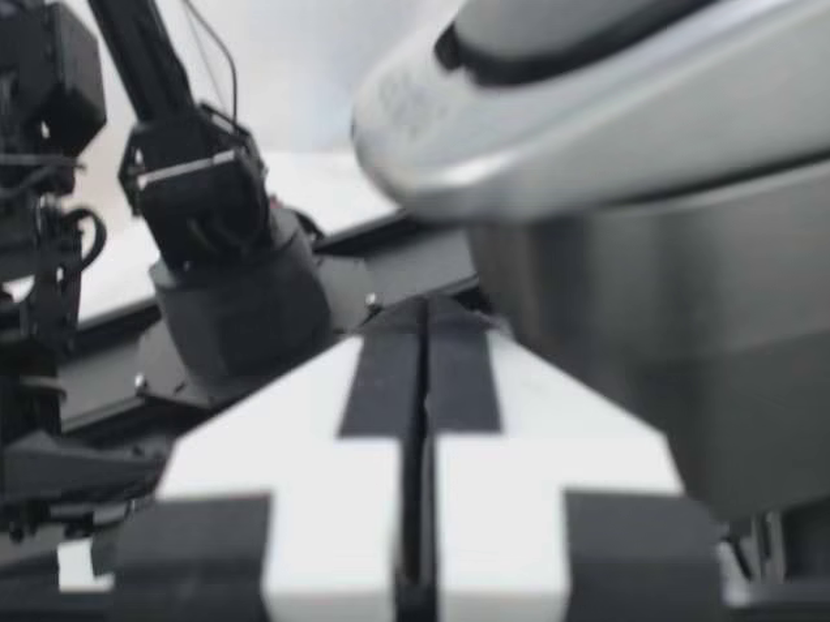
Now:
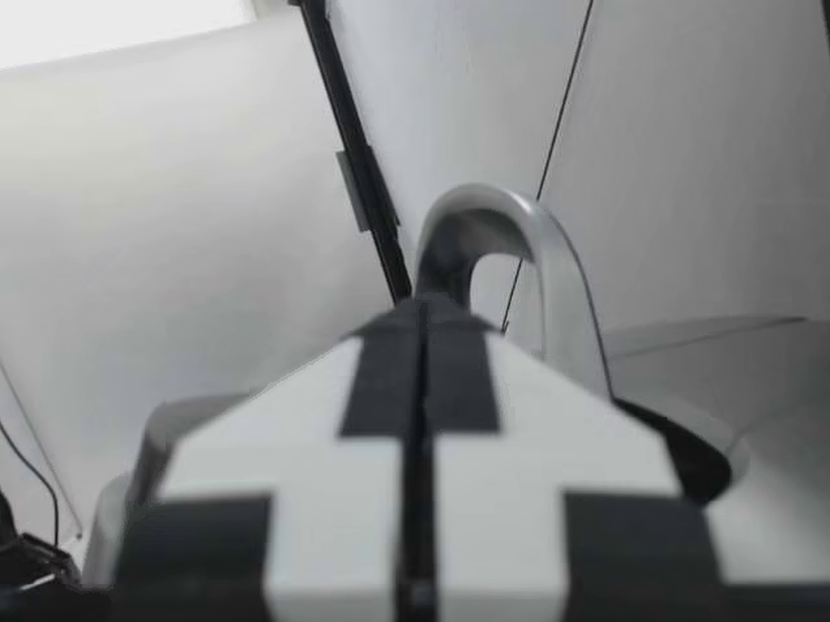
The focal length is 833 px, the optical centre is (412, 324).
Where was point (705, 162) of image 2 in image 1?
out of view
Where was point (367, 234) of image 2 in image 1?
out of view
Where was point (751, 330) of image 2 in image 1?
out of view
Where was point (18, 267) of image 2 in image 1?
out of view
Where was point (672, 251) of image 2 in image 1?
out of view
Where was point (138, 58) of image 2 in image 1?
out of view
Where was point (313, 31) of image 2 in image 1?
out of view
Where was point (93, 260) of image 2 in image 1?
out of view
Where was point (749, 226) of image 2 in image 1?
out of view
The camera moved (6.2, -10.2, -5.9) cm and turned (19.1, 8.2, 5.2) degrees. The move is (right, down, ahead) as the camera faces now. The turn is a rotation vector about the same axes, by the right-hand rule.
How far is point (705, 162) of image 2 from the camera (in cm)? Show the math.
In image 1: out of view, so can't triangulate
Depth by eye ≈ 39.0 cm
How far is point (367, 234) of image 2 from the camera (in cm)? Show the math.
In image 1: out of view, so can't triangulate
Depth by eye ≈ 82.4 cm
